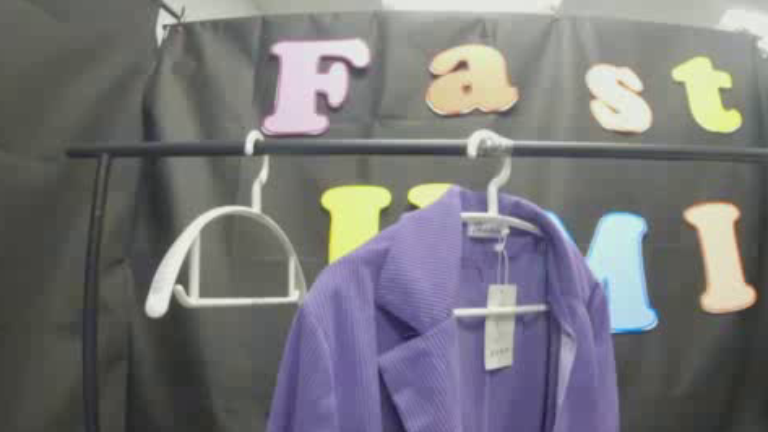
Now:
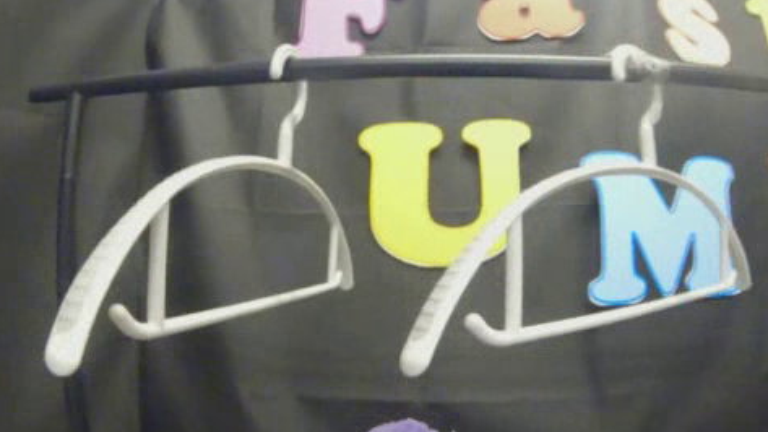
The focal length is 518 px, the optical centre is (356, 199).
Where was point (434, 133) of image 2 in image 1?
[384, 195]
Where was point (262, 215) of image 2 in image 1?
[236, 260]
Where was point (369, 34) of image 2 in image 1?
[334, 108]
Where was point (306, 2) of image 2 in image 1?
[281, 77]
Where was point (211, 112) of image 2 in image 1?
[198, 175]
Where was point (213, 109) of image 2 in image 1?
[199, 173]
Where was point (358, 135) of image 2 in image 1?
[320, 195]
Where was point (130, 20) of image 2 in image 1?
[130, 84]
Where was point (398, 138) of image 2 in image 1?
[354, 199]
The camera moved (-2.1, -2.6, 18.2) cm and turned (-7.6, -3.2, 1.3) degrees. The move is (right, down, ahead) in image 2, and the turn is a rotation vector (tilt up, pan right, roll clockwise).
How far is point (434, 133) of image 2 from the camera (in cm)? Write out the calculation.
In image 1: (384, 195)
Lens distortion: too large to triangulate
Estimated depth ≈ 99.7 cm
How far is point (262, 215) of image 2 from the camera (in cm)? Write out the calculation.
In image 1: (236, 260)
Lens distortion: too large to triangulate
Estimated depth ≈ 102.4 cm
